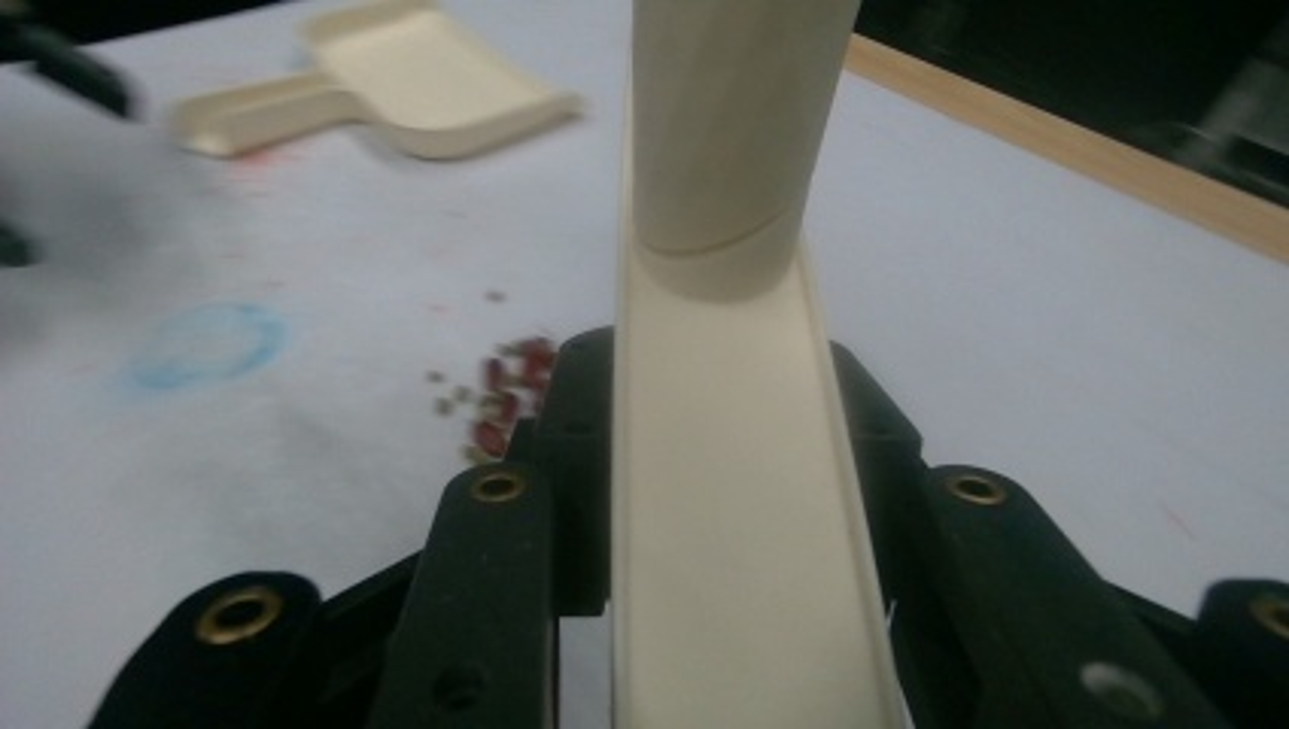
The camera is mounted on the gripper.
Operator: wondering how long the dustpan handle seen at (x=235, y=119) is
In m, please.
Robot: It measures roughly 0.08 meters.
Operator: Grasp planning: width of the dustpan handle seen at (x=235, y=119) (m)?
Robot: Maybe 0.03 meters.
